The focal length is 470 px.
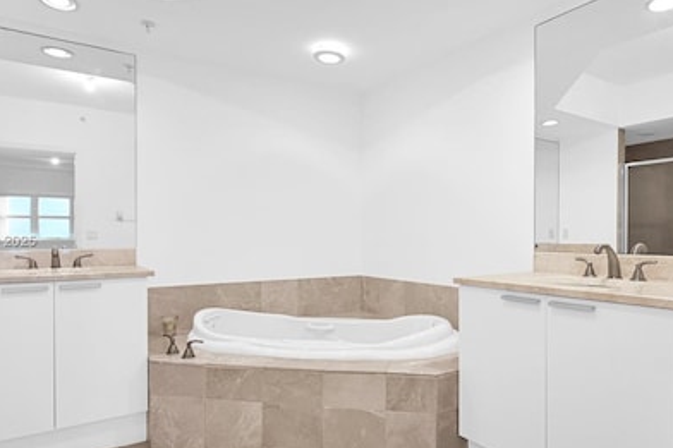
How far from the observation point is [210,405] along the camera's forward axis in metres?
2.27

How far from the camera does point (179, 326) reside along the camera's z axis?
3012 mm

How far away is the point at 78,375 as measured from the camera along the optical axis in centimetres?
230

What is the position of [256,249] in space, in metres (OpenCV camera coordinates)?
(-0.55, 0.19, 3.33)

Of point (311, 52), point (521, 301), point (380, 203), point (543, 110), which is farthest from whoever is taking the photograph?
point (380, 203)

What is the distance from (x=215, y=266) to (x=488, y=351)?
1.94m

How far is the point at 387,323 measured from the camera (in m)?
3.01

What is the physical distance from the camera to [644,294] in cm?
143

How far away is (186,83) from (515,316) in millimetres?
2493

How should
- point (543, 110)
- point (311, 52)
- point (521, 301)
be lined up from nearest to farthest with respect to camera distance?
point (521, 301) < point (543, 110) < point (311, 52)

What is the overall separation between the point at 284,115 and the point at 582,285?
7.92 feet

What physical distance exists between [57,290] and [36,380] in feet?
1.35

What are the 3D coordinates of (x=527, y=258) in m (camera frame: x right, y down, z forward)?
(1.02, 0.18, 2.41)

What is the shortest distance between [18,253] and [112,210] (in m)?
0.52

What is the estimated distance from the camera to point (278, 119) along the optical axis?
3448 millimetres

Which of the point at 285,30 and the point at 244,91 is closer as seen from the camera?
the point at 285,30

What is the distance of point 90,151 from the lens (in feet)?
9.46

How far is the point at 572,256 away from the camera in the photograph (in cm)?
222

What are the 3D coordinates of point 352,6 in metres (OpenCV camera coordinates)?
(0.09, -1.08, 2.37)

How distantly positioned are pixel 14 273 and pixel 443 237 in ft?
7.52

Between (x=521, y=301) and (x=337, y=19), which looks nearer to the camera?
(x=521, y=301)

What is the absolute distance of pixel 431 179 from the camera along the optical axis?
121 inches

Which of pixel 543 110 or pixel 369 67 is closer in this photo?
pixel 543 110
